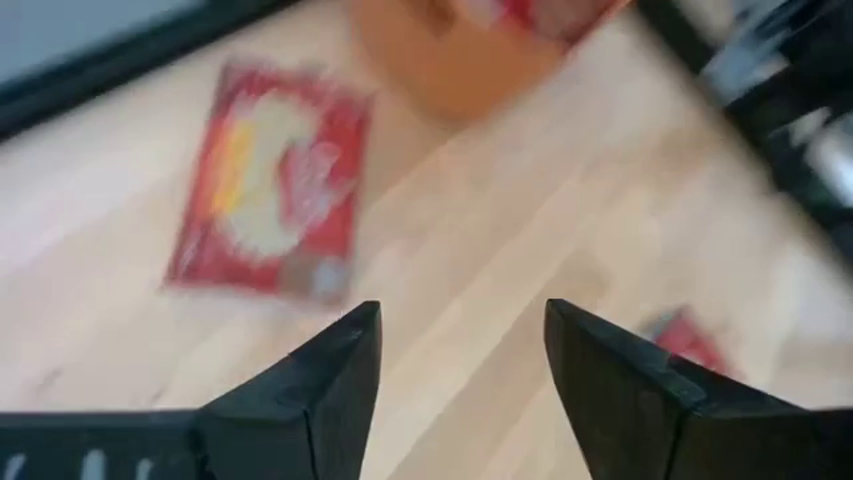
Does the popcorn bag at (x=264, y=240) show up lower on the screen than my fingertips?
No.
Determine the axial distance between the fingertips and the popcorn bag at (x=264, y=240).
The remaining forward travel before the fingers are even with the popcorn bag at (x=264, y=240) is 159 millimeters.
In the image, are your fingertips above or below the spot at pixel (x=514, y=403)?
In the image, the fingertips are above the spot at pixel (x=514, y=403).
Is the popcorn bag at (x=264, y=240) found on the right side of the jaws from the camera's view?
no
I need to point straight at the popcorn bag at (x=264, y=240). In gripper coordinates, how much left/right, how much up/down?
To center the popcorn bag at (x=264, y=240) on the tool axis, the gripper moves 115 millimeters to the left and 35 millimeters down.
